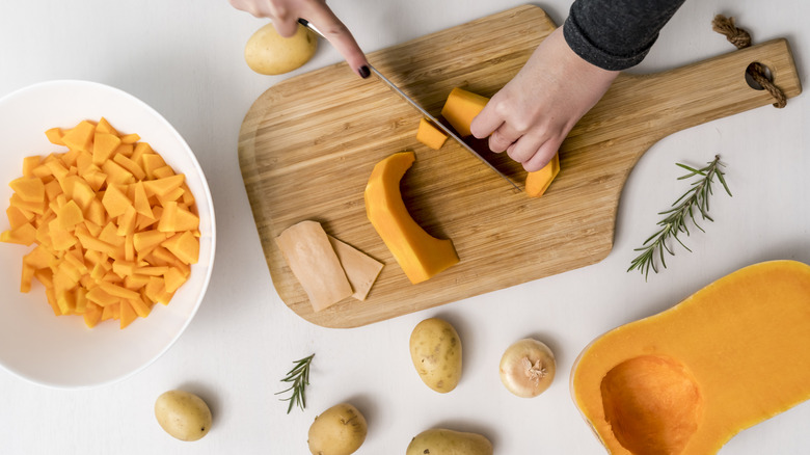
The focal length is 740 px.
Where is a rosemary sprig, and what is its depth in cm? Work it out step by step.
Location: (680, 216)
Endpoints: (640, 271), (720, 161)
Apparent size = sqrt((720 - 640)**2 + (271 - 161)**2) = 136 px
Real size ~ 11.7 cm
Depth = focal length * real size / apparent size = 740 * 11.7 / 136 = 63.7 cm
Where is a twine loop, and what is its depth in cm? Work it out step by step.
Location: (753, 68)
Endpoints: (718, 15), (784, 106)
Apparent size = sqrt((784 - 718)**2 + (106 - 15)**2) = 112 px
Real size ~ 9.5 cm
Depth = focal length * real size / apparent size = 740 * 9.5 / 112 = 62.8 cm
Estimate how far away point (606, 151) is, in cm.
62.4
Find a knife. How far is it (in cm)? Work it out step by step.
Location: (421, 110)
Endpoints: (300, 19), (518, 187)
Apparent size = sqrt((518 - 300)**2 + (187 - 19)**2) = 275 px
Real size ~ 22.5 cm
Depth = focal length * real size / apparent size = 740 * 22.5 / 275 = 60.5 cm
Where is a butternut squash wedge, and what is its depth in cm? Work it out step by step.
Location: (402, 224)
Endpoints: (376, 164), (430, 276)
Apparent size = sqrt((430 - 376)**2 + (276 - 164)**2) = 124 px
Real size ~ 10.3 cm
Depth = focal length * real size / apparent size = 740 * 10.3 / 124 = 61.5 cm
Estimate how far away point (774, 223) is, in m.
0.64
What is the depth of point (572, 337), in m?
0.64
